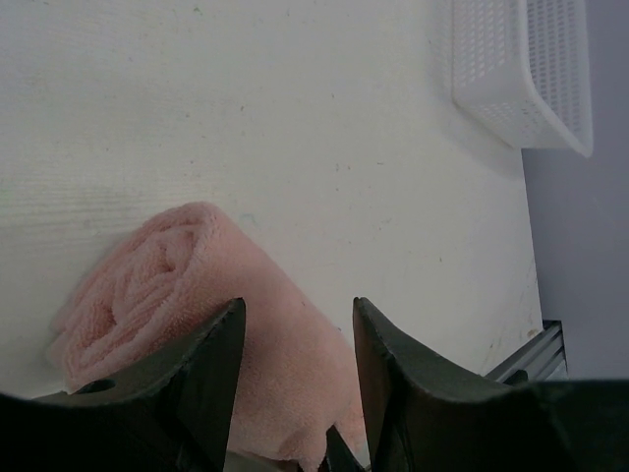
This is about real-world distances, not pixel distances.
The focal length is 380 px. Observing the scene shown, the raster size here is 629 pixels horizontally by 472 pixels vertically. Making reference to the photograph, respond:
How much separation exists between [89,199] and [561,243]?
73.2 centimetres

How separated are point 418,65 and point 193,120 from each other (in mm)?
307

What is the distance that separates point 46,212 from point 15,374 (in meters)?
0.079

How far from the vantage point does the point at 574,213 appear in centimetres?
66.0

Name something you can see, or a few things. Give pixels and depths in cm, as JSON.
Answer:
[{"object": "towel", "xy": [177, 284], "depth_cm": 12.5}]

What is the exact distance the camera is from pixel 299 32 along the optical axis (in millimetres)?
325

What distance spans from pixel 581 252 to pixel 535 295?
0.384 feet

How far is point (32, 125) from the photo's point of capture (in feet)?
0.634

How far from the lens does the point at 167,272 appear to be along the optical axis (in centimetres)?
13.1

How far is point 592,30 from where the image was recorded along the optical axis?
0.614 meters

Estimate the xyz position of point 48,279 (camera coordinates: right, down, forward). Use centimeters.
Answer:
(-13.8, 2.1, 19.3)

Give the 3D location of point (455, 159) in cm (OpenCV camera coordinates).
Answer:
(17.3, -10.2, 49.2)

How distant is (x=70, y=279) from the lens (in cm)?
19.9

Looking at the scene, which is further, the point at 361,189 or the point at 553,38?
the point at 553,38

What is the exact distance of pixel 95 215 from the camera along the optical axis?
210 mm

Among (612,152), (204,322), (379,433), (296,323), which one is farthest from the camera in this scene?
(612,152)

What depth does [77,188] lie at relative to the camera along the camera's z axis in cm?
20.4

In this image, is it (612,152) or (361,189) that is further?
(612,152)
